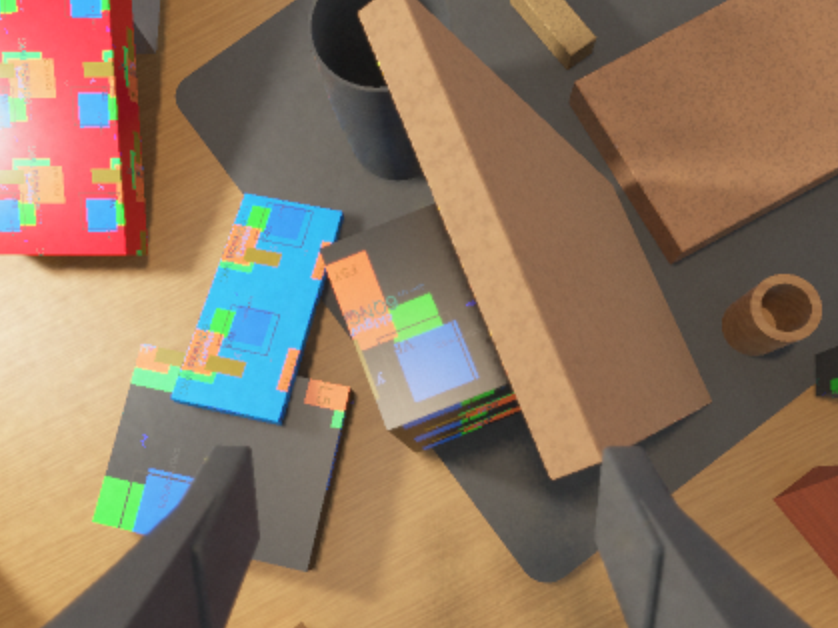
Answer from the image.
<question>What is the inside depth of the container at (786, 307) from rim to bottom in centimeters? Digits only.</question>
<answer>4</answer>
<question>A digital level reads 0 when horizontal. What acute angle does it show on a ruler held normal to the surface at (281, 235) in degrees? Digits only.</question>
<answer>78</answer>
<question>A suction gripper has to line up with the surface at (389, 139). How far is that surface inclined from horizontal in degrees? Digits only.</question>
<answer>88</answer>
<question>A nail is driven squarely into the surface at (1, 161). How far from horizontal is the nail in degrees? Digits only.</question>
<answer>71</answer>
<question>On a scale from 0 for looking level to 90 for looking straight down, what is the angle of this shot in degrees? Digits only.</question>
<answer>76</answer>
